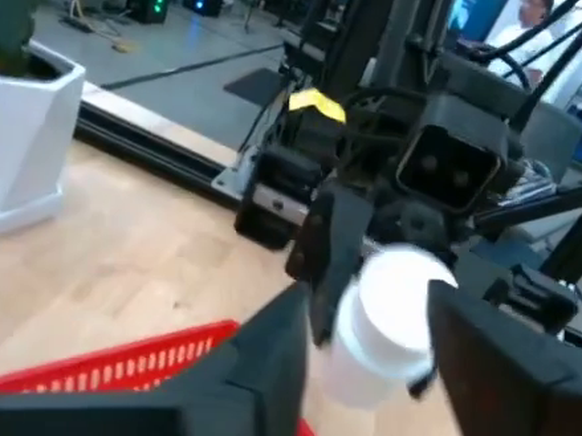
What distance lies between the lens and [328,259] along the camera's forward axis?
0.190 meters

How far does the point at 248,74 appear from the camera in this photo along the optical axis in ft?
14.637

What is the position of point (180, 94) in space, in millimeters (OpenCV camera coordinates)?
(-831, -940, 3343)

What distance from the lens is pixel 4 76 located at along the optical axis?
0.352 meters

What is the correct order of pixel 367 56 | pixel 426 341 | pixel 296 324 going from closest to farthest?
1. pixel 296 324
2. pixel 426 341
3. pixel 367 56

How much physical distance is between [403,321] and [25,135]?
0.339 metres

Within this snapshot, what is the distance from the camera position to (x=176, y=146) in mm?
611

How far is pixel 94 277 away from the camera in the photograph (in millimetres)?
388

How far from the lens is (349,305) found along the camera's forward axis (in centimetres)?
15.2

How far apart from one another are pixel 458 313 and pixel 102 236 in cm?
41.5

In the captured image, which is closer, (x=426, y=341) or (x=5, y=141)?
(x=426, y=341)

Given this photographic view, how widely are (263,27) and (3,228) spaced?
6.023 m

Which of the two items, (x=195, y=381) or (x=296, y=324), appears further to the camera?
(x=296, y=324)

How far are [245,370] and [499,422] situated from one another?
43mm

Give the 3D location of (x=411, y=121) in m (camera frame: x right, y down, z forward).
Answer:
(0.084, -0.068, 0.294)

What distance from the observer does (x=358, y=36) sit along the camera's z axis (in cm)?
44.8

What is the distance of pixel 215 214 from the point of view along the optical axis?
21.44 inches

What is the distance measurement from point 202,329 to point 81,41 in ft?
12.459

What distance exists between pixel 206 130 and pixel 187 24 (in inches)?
118.33

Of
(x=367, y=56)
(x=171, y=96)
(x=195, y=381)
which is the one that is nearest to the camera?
(x=195, y=381)

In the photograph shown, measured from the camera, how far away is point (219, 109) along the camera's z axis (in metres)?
3.378

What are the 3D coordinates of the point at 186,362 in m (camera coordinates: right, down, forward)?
(-0.075, 0.104, 0.315)

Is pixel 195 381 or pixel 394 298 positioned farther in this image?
pixel 394 298
